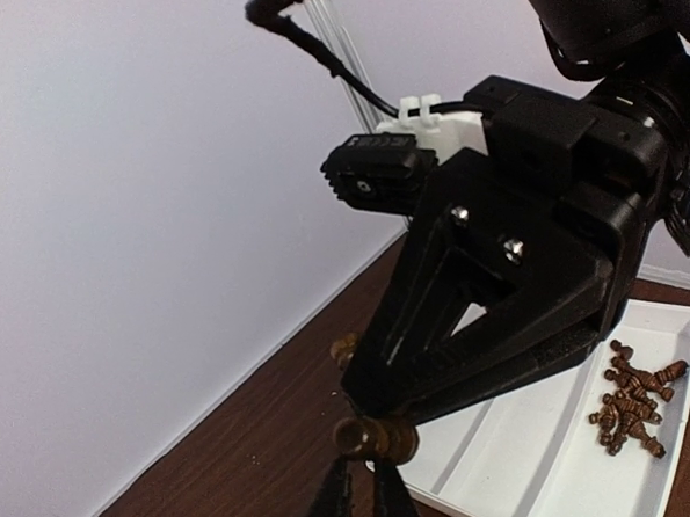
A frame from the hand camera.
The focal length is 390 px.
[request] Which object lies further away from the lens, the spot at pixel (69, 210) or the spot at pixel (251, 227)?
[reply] the spot at pixel (251, 227)
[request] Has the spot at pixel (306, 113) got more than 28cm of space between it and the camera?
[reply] yes
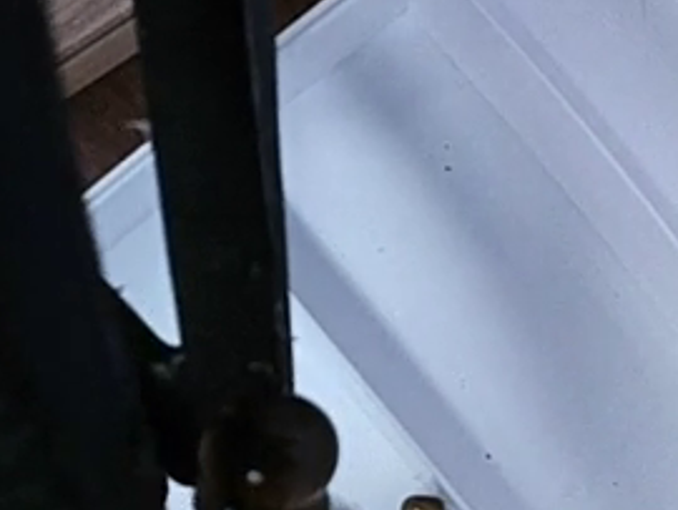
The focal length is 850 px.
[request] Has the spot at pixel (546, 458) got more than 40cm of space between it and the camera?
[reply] no
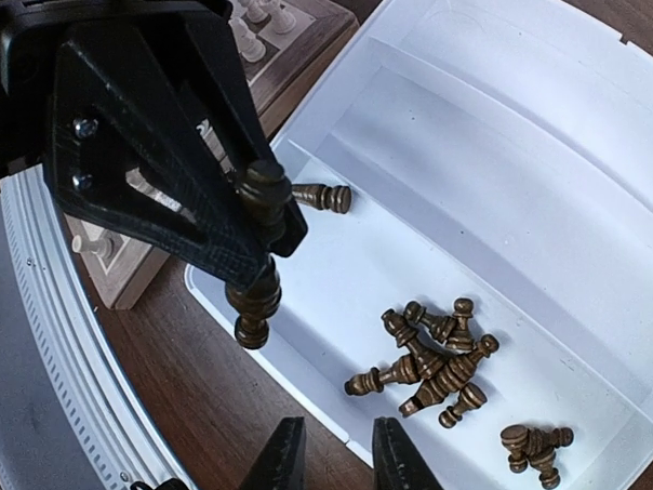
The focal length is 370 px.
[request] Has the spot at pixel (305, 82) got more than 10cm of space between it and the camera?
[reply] yes
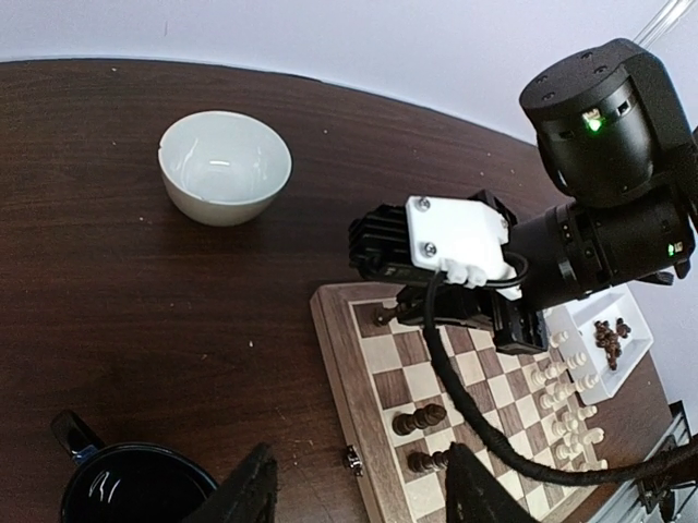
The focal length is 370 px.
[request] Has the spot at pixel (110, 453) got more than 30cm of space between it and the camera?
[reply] no
